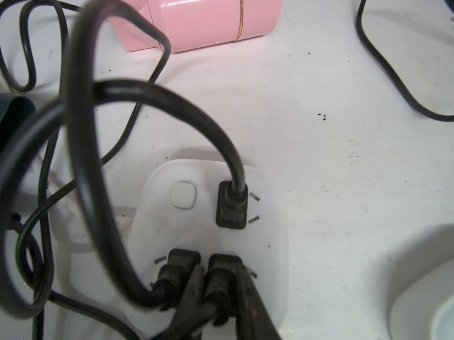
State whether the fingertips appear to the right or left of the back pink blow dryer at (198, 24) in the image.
right
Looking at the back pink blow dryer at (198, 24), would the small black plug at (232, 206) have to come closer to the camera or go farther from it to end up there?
farther
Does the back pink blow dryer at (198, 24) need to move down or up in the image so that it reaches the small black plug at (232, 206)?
down
